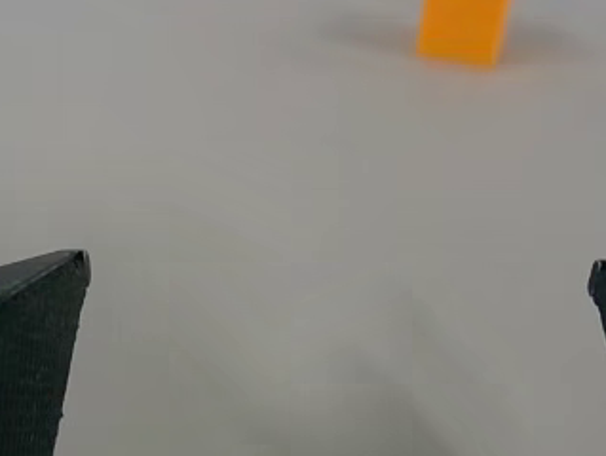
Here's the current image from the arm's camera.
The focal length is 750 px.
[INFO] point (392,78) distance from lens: 28.3 cm
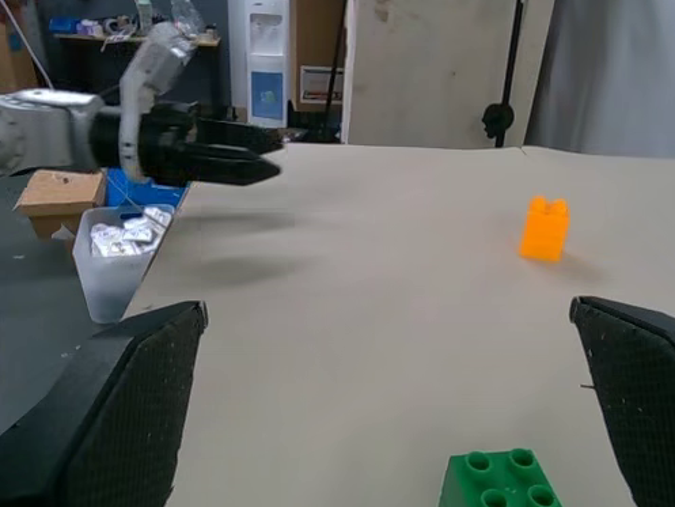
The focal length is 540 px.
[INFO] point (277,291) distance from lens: 35.6 cm
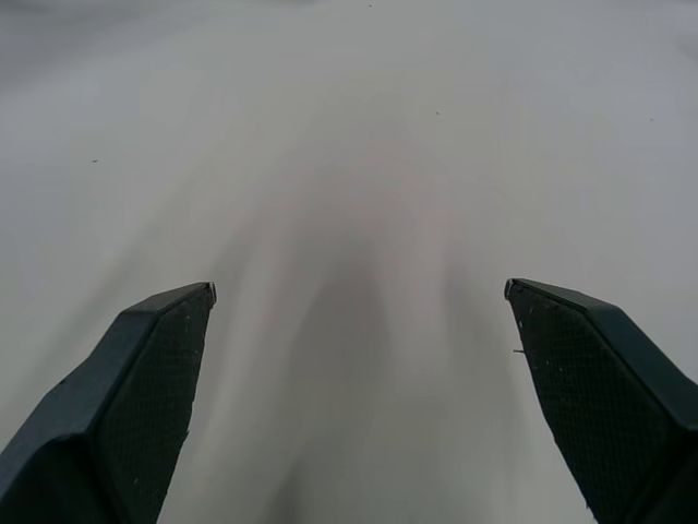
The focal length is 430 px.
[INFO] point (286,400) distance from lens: 12.4 cm
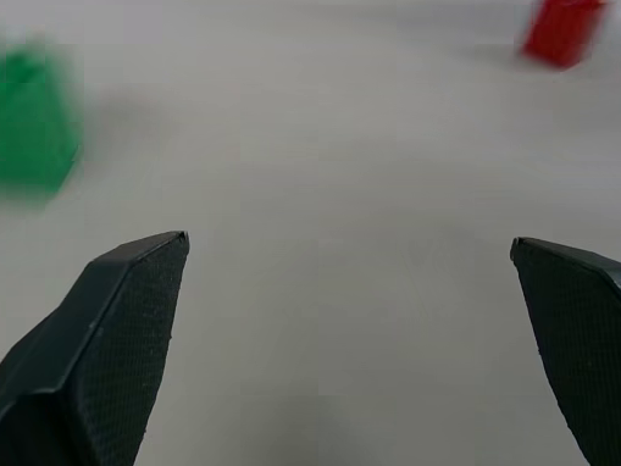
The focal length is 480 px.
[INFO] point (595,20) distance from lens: 28.0 cm
